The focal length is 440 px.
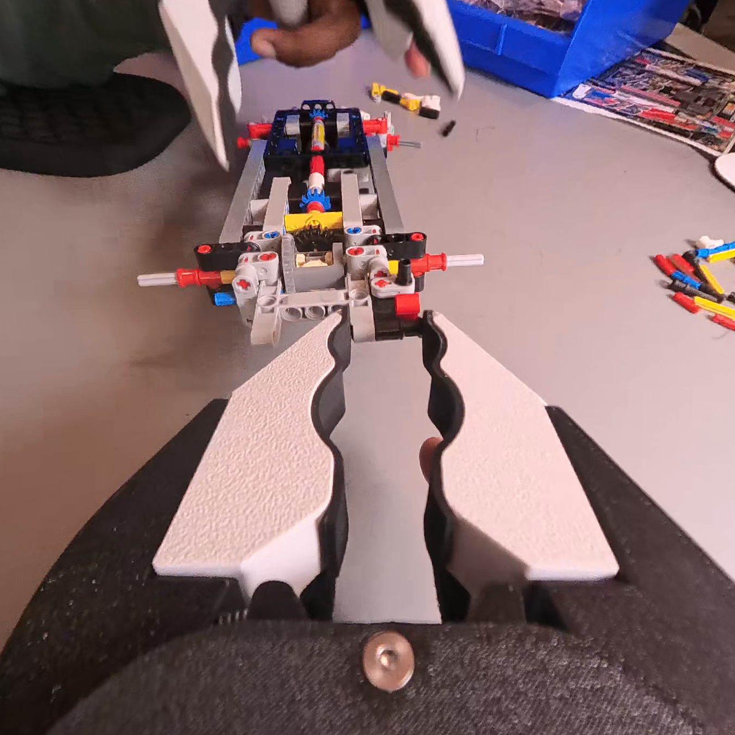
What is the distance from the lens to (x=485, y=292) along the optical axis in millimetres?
244

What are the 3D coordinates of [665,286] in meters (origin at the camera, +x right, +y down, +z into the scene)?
(0.177, -0.049, 0.247)

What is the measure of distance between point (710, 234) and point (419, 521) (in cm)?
27.7

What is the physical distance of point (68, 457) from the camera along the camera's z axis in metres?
0.189

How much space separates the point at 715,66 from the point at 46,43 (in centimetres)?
62.2

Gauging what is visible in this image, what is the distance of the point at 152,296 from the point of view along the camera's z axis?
0.242m

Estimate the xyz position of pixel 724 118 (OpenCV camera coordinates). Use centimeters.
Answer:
(32.5, -22.7, 37.0)

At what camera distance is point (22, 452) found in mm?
190

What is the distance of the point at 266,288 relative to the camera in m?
0.157

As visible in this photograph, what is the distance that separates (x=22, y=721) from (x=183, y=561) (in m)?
0.021

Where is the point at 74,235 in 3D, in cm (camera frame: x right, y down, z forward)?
(-17.6, -8.1, 27.2)

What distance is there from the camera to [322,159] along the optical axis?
221 mm

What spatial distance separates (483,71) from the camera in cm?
41.5

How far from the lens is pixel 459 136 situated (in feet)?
1.141

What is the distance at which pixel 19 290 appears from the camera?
0.246 m
